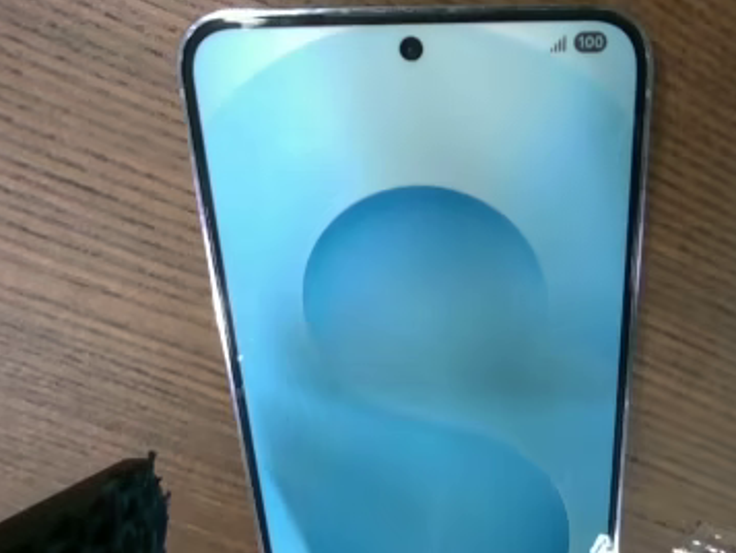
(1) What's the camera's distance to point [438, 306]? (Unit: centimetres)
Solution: About 11.4 centimetres.
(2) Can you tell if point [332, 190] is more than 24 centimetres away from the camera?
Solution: no
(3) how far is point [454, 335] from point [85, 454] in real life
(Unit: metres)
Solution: Looks like 0.079 metres.
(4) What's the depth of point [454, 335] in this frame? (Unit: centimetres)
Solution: 11.6 centimetres from the camera.
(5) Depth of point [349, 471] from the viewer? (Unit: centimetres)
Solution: The camera is 13.0 centimetres from point [349, 471].
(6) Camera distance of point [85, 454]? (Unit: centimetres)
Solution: 14.3 centimetres from the camera.
